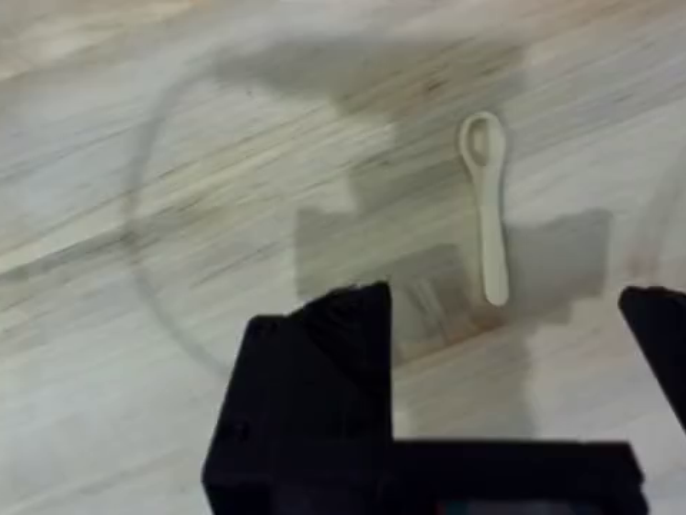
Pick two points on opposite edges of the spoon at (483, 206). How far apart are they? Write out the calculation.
Actual span ≈ 10.7 cm
Opposite edges: (481, 112), (485, 298)
Apparent span = sqrt((485 - 481)^2 + (298 - 112)^2) = 186 px
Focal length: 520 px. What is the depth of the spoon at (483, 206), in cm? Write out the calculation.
Distance from the camera = focal length * actual span / apparent span = 520 * 10.7 / 186 = 29.9 cm
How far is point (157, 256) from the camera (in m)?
0.297
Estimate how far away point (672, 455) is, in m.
0.342
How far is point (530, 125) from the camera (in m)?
0.294
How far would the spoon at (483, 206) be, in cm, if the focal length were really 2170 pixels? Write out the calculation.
Distance from the camera = focal length * actual span / apparent span = 2170 * 10.7 / 186 = 124.8 cm
